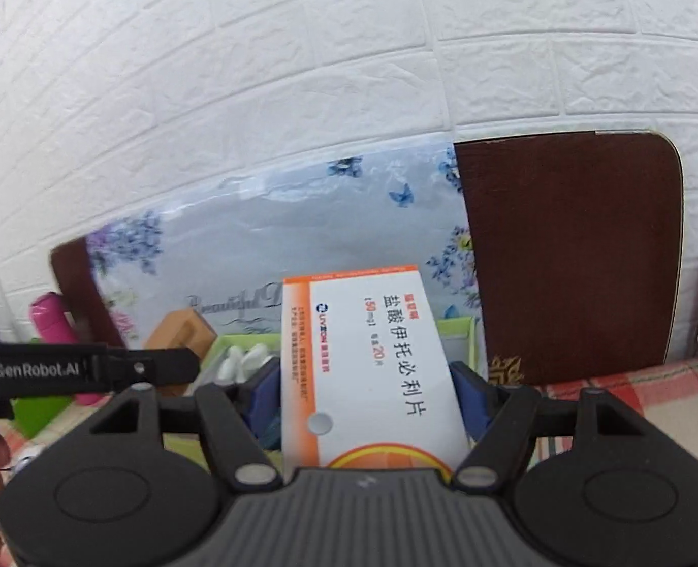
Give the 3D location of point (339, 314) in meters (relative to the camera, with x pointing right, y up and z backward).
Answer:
(-0.004, -0.012, -0.151)

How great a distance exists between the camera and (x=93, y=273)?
459mm

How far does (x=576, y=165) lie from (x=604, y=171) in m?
0.027

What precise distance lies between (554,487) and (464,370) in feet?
0.251

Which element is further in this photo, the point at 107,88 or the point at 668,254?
the point at 107,88

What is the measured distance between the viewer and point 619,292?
0.939ft

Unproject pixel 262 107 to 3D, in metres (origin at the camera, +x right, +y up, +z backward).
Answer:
(-0.085, 0.168, -0.329)

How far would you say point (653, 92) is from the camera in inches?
8.80

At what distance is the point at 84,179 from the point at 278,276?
1.120 feet

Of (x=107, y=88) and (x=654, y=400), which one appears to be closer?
(x=654, y=400)

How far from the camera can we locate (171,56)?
32.4 cm

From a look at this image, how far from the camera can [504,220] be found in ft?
0.968

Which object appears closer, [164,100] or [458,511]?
[458,511]

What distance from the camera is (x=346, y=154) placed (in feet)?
1.084

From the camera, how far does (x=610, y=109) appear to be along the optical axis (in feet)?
0.808

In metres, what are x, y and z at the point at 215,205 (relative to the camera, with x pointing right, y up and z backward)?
(-0.135, 0.078, -0.359)

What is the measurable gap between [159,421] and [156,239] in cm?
37.8

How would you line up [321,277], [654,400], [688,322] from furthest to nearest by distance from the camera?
1. [688,322]
2. [654,400]
3. [321,277]

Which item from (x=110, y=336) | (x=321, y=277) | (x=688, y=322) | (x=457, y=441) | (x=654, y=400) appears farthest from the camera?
(x=110, y=336)

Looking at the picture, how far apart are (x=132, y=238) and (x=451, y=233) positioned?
0.365 meters

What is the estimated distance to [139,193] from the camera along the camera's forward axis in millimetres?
407

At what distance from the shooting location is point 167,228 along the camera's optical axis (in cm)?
38.6

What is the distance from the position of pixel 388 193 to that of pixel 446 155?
59 mm
